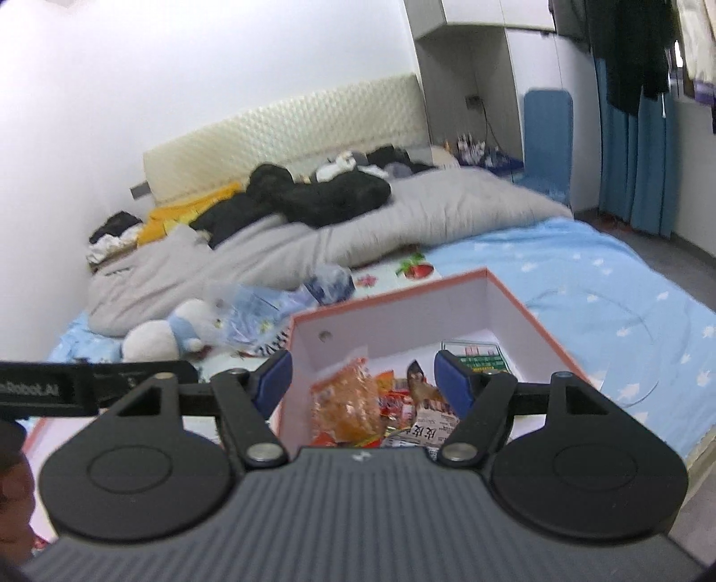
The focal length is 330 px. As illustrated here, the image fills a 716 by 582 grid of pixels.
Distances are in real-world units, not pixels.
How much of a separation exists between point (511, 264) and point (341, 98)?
1.58 metres

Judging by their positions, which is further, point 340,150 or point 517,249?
point 340,150

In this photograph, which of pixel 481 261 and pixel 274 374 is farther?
pixel 481 261

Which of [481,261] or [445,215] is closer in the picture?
[481,261]

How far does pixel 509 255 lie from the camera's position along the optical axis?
0.71 meters

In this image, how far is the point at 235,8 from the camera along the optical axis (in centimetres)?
146.1

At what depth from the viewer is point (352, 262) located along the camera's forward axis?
2.641ft

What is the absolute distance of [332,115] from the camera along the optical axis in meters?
1.81

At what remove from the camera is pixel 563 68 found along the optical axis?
1.44m

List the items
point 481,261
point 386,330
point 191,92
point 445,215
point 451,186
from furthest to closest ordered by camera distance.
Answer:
point 191,92
point 451,186
point 445,215
point 481,261
point 386,330

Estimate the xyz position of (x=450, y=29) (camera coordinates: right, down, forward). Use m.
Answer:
(0.477, -1.357, 1.399)

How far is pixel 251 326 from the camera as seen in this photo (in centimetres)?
63.9

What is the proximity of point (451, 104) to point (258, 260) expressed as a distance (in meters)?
1.73

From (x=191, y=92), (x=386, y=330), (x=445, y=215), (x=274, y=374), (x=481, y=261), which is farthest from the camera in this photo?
(x=191, y=92)

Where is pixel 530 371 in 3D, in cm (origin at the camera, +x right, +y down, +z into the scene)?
(22.1, 12.3, 38.7)

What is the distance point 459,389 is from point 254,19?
7.503 ft

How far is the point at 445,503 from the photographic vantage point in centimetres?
4.3

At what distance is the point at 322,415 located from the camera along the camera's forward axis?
397mm

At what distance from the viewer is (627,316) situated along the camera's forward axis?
446mm

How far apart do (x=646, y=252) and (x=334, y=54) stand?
2270 millimetres

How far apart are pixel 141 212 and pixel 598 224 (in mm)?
3196

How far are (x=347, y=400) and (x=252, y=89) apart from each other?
1992 mm

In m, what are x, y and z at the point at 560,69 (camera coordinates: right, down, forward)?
(1.189, -1.256, 1.441)
